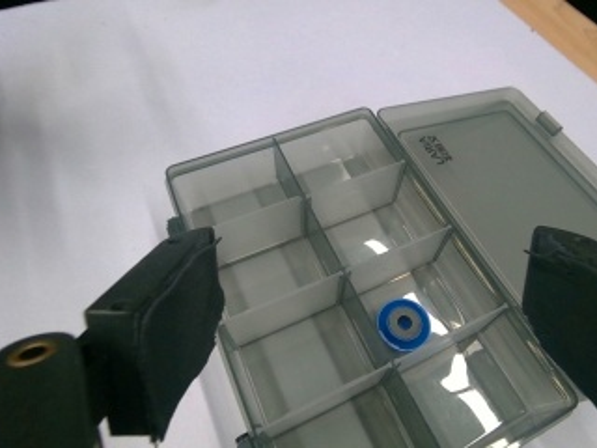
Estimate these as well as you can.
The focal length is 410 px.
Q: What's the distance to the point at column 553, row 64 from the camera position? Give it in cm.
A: 34.5
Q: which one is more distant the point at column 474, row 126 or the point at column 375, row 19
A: point at column 375, row 19
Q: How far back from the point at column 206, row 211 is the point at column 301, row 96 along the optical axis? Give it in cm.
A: 5.7
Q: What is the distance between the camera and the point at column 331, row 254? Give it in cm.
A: 21.0
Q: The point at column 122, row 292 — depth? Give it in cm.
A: 7.0
